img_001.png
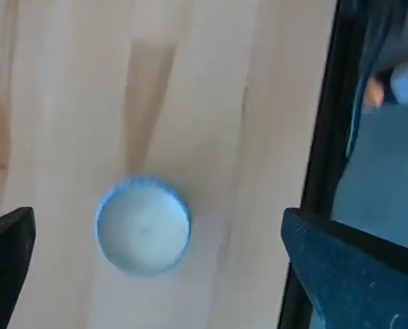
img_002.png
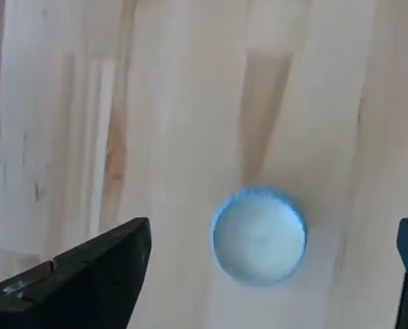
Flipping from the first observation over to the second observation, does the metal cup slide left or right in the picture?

right

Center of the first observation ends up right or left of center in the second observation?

right

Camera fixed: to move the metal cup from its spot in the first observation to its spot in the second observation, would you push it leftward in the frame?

no

